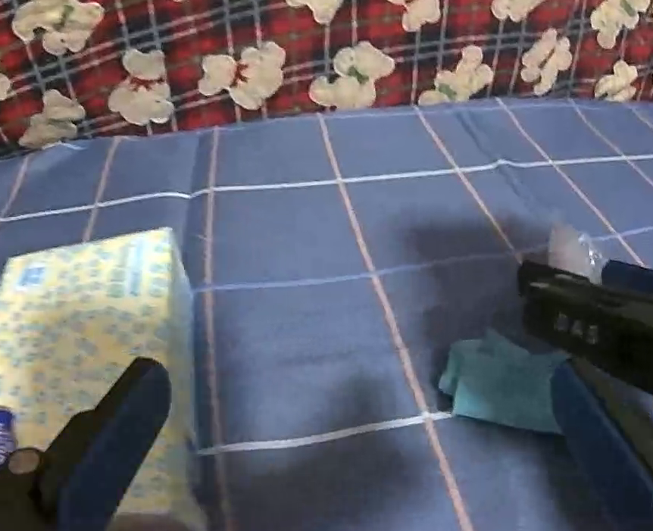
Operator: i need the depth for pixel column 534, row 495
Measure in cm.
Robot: About 16.0cm.
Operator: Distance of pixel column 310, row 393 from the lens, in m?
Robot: About 0.200m.
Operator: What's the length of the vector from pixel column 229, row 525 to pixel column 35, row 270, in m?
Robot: About 0.136m.
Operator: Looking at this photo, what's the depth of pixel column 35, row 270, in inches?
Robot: About 7.1in.
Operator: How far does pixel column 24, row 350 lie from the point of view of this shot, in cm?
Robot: About 14.9cm.
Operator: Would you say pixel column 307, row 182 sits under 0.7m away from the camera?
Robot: Yes.
